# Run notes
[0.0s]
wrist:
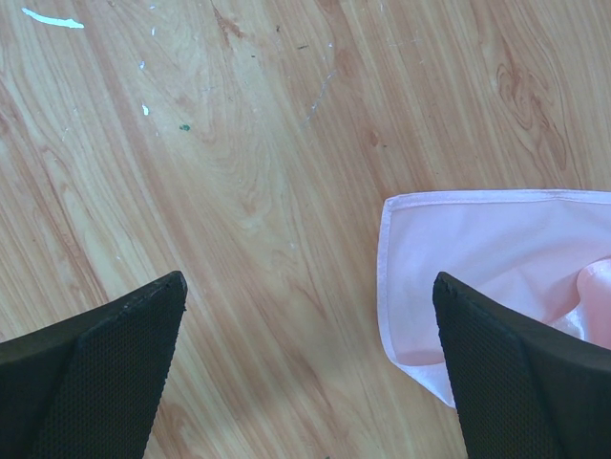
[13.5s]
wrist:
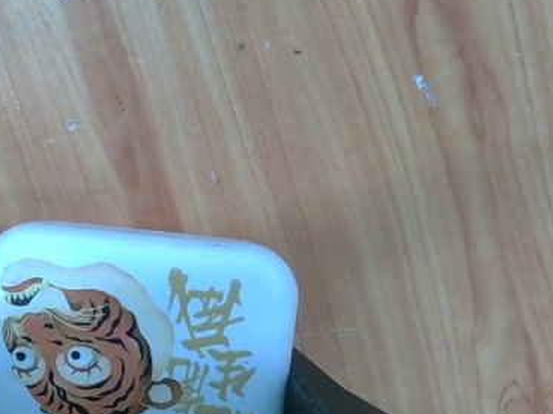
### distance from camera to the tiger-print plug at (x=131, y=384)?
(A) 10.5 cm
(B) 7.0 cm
A

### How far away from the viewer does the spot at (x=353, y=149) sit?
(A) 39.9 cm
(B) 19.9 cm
B

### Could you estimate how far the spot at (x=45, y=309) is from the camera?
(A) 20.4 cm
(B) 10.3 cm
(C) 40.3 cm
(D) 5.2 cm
B

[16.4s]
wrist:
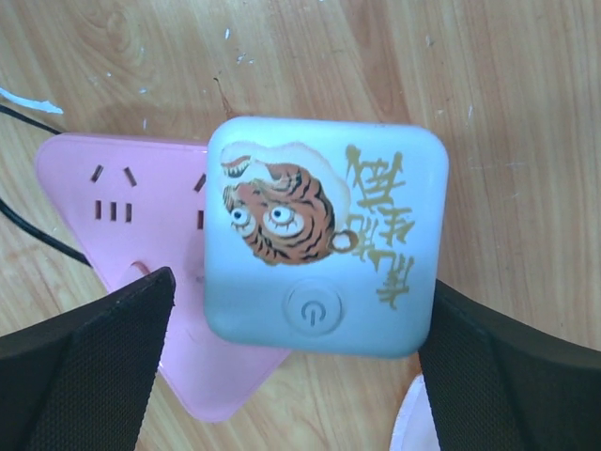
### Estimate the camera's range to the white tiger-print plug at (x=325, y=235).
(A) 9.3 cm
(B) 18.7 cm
A

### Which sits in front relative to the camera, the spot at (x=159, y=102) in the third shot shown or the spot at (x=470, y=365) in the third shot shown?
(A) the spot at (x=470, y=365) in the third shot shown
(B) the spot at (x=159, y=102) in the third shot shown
A

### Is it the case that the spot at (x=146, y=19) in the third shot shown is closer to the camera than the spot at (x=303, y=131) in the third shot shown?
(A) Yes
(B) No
B

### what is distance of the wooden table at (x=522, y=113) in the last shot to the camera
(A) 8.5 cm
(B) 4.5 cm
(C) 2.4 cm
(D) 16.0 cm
D

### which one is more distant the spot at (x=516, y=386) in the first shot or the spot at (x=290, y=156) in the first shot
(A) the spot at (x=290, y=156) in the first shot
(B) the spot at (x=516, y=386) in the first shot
A

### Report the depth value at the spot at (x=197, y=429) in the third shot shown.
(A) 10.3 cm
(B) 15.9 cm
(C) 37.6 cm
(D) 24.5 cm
D

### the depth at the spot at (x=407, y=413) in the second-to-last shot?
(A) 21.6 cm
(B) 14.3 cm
A

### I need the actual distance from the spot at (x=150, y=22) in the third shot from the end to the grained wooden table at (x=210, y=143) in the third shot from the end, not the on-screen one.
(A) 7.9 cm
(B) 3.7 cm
A

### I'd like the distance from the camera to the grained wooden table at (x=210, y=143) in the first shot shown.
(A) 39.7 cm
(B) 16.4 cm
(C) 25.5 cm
C

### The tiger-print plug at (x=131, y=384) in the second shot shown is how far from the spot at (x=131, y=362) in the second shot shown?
0.4 cm

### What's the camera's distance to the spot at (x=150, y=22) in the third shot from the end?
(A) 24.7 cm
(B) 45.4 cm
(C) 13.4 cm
A

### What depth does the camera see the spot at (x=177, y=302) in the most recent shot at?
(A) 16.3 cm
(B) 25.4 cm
A

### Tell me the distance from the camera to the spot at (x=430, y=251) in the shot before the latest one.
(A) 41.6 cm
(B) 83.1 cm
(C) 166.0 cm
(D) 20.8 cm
D

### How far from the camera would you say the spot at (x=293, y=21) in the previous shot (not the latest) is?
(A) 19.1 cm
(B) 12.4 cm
A

